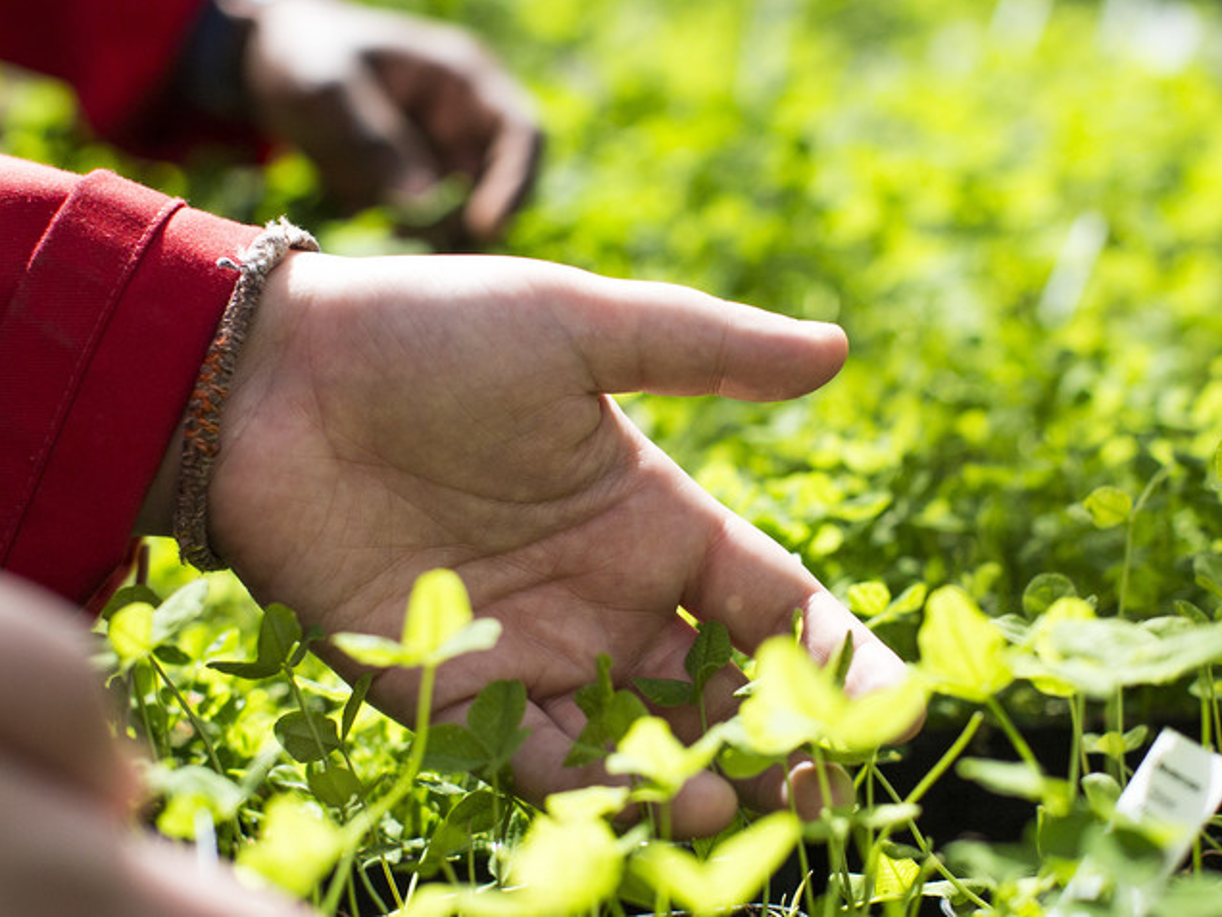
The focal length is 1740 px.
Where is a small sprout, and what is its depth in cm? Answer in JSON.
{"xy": [427, 629], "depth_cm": 30.1}
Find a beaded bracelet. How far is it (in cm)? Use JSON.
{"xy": [221, 379], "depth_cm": 39.5}
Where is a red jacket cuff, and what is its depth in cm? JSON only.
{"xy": [81, 387], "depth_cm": 38.1}
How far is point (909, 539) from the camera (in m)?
0.460
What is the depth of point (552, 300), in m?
0.389
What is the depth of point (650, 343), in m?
0.386
